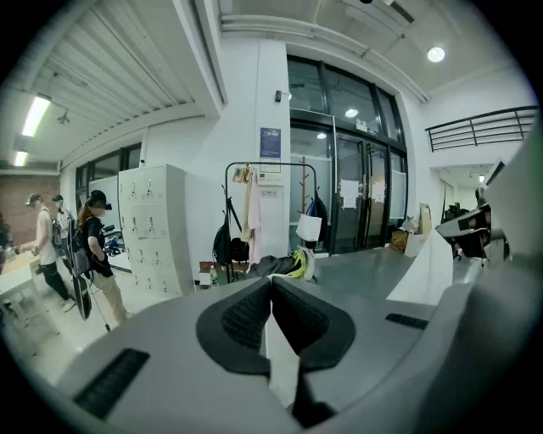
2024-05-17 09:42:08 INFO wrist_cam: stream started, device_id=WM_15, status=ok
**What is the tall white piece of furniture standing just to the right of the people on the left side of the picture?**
A set of lockers.

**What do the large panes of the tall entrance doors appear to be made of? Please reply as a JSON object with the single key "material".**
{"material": "glass"}

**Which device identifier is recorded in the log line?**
WM_15

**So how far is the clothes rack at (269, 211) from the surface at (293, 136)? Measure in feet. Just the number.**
5.0

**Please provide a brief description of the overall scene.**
The photo shows a bright indoor space with white walls, seen through a wide-angle lens with a gripper's dark jaws in the foreground. Lockers, a rack with hanging garments and tall dark-framed doors stand along the far side. Several people are standing on the left, near a table.

